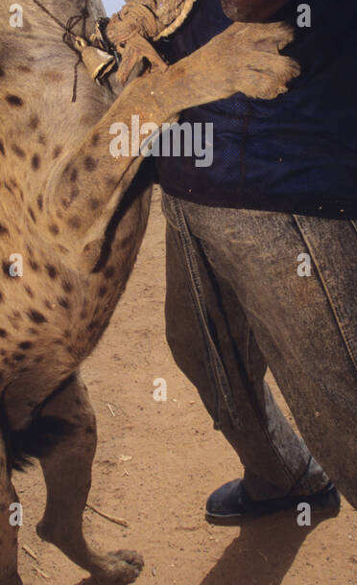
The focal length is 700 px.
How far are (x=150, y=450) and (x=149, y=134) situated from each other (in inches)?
97.8

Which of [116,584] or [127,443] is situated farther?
[127,443]

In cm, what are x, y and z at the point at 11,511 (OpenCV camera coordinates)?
(-66, 85, 291)

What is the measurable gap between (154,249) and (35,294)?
16.2ft

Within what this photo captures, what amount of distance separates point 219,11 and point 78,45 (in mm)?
628

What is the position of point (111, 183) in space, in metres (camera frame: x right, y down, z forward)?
(-0.22, -0.35, 2.23)

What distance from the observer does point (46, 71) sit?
2450mm

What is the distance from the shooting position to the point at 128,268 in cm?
266

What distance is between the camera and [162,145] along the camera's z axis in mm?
2104

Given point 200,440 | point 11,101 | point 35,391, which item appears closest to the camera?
point 11,101

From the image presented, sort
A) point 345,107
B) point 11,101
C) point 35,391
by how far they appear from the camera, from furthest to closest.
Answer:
point 35,391 → point 11,101 → point 345,107

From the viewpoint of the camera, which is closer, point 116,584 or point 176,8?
point 176,8

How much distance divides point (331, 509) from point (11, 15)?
8.44 ft

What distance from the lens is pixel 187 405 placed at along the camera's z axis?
4511 mm

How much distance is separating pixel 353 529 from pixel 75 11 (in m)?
2.53

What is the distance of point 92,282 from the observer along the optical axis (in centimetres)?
258

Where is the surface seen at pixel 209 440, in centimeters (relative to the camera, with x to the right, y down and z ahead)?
(17, 82, 412)

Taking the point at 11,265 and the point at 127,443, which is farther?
the point at 127,443

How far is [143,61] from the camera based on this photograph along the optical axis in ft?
6.84

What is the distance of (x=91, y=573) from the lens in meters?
3.34

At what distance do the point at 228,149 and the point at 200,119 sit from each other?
19cm

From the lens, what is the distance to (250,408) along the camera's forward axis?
2975mm

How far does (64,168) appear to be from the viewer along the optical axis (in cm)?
233
